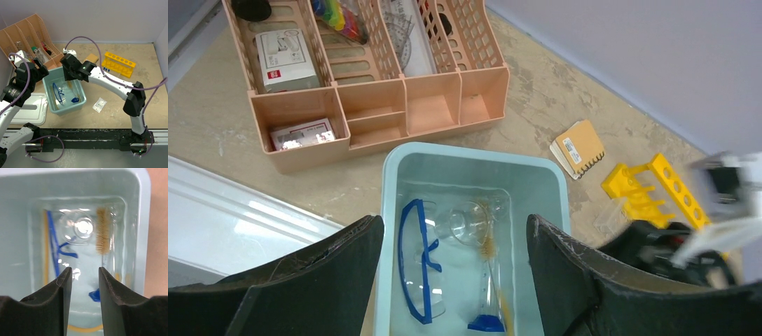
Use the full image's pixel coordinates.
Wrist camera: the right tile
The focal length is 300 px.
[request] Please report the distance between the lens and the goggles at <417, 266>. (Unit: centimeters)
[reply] About 40.5 cm
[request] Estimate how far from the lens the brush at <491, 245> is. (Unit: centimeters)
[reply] About 42.8 cm
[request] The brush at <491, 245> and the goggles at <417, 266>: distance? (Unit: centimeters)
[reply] About 10.7 cm
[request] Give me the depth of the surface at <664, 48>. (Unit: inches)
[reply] About 22.3 in
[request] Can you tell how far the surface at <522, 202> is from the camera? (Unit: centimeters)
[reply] About 40.3 cm
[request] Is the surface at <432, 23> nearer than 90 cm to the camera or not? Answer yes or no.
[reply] Yes
